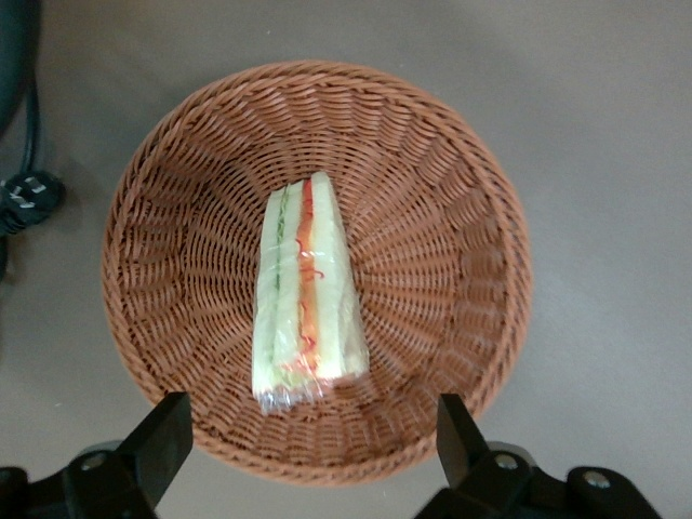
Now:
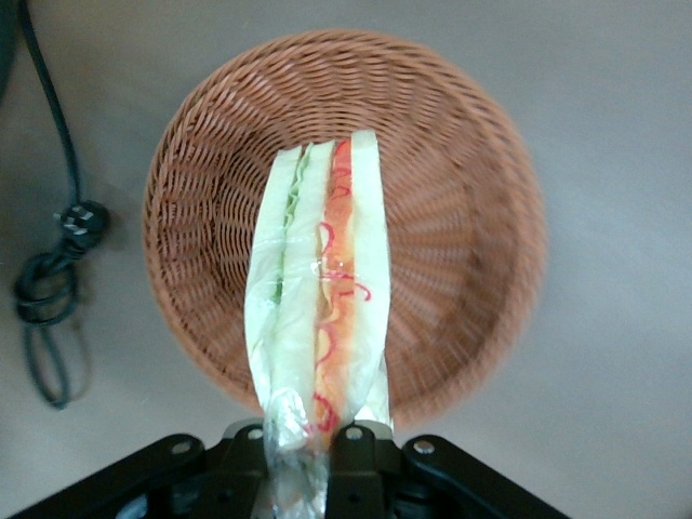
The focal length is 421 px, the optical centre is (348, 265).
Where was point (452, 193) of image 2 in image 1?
[442, 253]
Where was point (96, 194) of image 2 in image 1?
[54, 165]
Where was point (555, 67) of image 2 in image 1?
[561, 157]
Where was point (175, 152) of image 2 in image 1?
[165, 148]
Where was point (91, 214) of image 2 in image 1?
[43, 188]
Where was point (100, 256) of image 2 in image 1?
[42, 235]
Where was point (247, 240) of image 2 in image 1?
[220, 254]
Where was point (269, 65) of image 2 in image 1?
[291, 85]
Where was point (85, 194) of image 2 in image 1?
[41, 162]
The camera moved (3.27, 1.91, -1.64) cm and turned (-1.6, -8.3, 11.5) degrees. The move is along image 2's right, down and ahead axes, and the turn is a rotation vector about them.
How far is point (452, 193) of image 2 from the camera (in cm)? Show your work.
In image 1: (442, 253)
Lens distortion: small
With the camera's turn undone = (442, 253) rotated by (1.6, 8.3, -11.5) degrees = (503, 215)
Disparity in x = 503 - 452 = 51 px
Pixels from centre = 503 - 348 = 155 px
Depth = (focal length * move right - pixels from centre * move ahead) / disparity = (421 * 3.27 - 155 * (-1.64)) / 51 = (1376.67 - (-254.2)) / 51 = 1630.87 / 51 = 32.0 cm
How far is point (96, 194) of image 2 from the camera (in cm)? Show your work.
In image 1: (54, 165)
Lens distortion: small
With the camera's turn undone = (54, 165) rotated by (1.6, 8.3, -11.5) degrees = (122, 212)
Disparity in x = 122 - 96 = 26 px
Pixels from centre = 122 - 348 = -226 px
Depth = (focal length * move right - pixels from centre * move ahead) / disparity = (421 * 3.27 - (-226) * (-1.64)) / 26 = (1376.67 - 370.64) / 26 = 1006.03 / 26 = 38.7 cm
